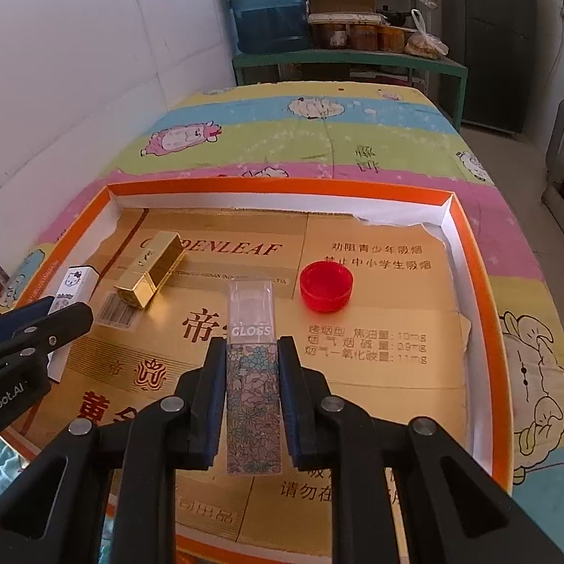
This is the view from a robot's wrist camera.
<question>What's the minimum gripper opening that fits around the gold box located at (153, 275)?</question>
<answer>2.5 cm</answer>
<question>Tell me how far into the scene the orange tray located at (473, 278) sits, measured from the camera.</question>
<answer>14.4 cm</answer>
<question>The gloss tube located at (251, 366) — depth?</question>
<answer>11.2 cm</answer>
